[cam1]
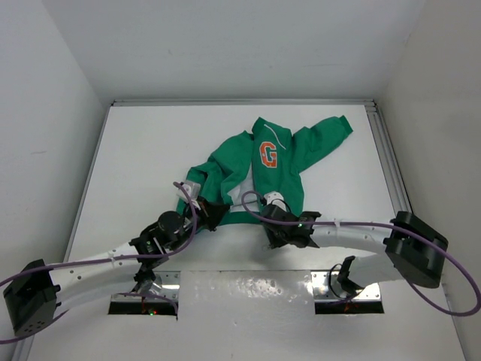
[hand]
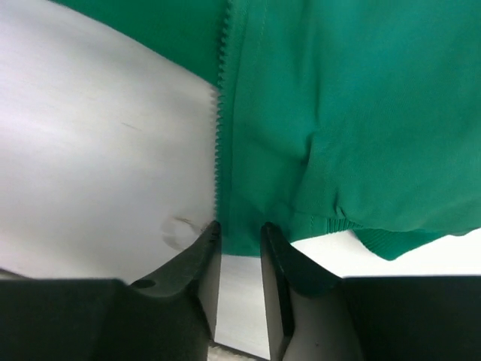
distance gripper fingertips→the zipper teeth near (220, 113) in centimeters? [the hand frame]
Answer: That's about 6 cm.
